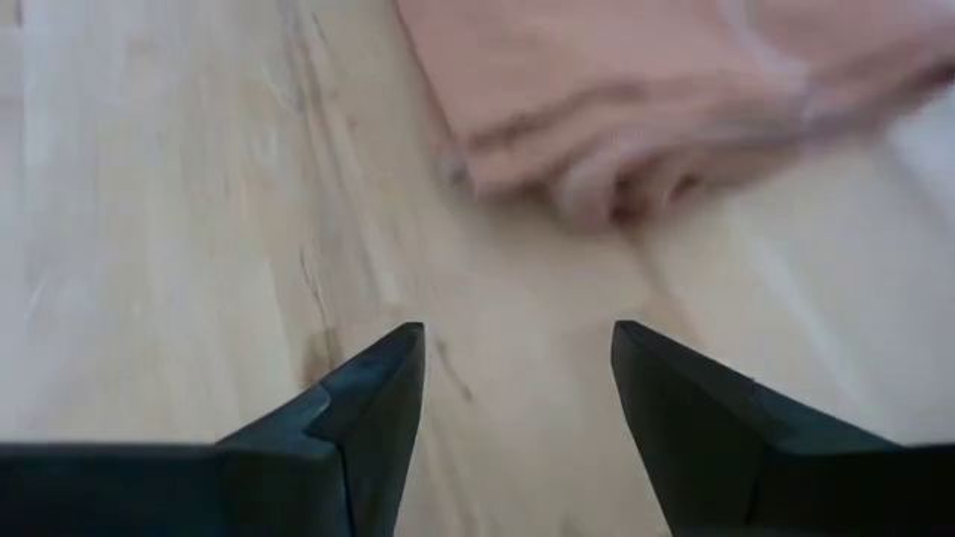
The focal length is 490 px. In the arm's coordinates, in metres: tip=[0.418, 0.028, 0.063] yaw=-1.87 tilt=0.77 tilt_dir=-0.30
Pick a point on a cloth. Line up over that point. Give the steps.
Cloth: pixel (628, 103)
Spot straight below the gripper: (508, 397)
Gap right in the picture ≈ 0.045 m
Gap up in the picture ≈ 0.104 m
Picture right, in the arm's axes = (cos(yaw), sin(yaw)) = (cos(-1.87), sin(-1.87)) = (-0.295, -0.956)
Picture up, in the arm's axes = (-sin(yaw), cos(yaw)) = (0.956, -0.295)
Move = gap right × picture right + gap up × picture up = 0.045 × (-0.295, -0.956) + 0.104 × (0.956, -0.295) = (0.086, -0.074) m
New position = tip + move = (0.418, 0.028) + (0.086, -0.074) = (0.504, -0.046) m
Distance to move = √(0.086² + (-0.074)²) = 0.113 m
Lined up before moving (within 0.02 m)? 0.113 ≥ 0.02, so no
